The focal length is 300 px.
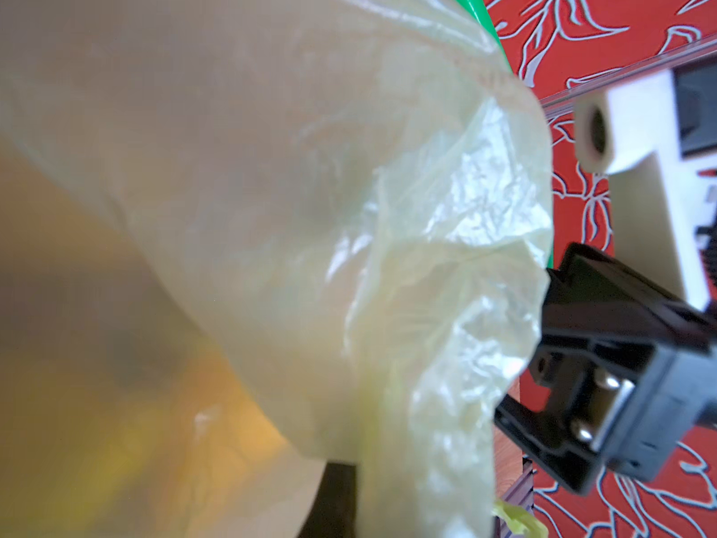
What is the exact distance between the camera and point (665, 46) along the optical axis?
0.515 meters

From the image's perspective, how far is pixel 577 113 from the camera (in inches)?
4.40

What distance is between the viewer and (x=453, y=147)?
69mm

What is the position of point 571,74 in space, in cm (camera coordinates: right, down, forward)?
(42.7, -36.5, 58.7)

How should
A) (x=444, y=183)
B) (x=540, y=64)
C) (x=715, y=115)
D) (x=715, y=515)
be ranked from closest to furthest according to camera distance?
(x=444, y=183) → (x=715, y=115) → (x=715, y=515) → (x=540, y=64)

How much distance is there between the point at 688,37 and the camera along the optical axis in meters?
0.496

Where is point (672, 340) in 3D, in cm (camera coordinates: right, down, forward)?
(10.2, 2.2, 9.7)

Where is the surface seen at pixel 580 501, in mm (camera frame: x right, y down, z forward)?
(399, 392, 548)

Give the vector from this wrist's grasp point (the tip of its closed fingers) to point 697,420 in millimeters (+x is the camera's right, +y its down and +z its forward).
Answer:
(127, 6, 17)

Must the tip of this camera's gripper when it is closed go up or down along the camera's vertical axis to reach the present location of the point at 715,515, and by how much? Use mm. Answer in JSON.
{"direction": "down", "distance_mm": 290}

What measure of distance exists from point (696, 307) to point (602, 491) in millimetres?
620

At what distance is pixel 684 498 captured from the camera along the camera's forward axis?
18.30 inches

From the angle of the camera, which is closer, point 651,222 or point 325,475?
point 325,475

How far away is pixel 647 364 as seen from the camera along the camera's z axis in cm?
9.8

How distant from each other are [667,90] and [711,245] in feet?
0.183

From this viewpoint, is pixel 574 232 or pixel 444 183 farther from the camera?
pixel 574 232

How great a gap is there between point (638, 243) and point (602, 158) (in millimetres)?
44

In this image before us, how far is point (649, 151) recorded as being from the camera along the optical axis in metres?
0.106

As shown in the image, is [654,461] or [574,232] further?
[574,232]

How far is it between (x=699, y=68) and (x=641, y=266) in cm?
7.0

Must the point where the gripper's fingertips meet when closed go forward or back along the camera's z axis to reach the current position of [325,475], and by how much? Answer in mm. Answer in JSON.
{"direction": "back", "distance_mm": 25}

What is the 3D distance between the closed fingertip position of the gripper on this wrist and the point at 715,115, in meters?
0.156

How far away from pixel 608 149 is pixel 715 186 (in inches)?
1.56

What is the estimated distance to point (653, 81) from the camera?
0.101 m

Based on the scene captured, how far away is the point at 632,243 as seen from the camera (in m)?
0.131

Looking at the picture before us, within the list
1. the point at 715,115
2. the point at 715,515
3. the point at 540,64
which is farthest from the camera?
the point at 540,64
